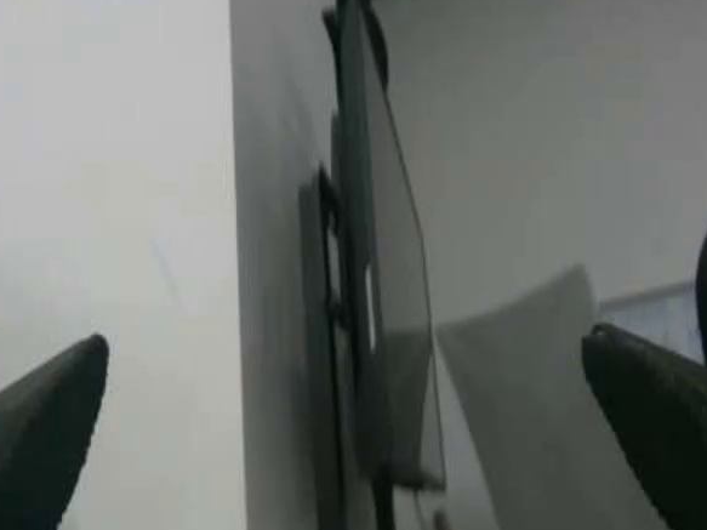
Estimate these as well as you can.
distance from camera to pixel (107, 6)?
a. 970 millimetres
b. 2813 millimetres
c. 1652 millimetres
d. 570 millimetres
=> a
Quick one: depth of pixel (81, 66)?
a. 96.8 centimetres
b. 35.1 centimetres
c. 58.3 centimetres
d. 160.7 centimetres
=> a
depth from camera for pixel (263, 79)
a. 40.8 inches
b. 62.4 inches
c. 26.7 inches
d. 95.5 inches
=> a
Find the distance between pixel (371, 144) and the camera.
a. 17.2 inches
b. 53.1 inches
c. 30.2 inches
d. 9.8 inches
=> c
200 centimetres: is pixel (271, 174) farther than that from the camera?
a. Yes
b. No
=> b
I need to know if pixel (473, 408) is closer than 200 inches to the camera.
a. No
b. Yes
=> b
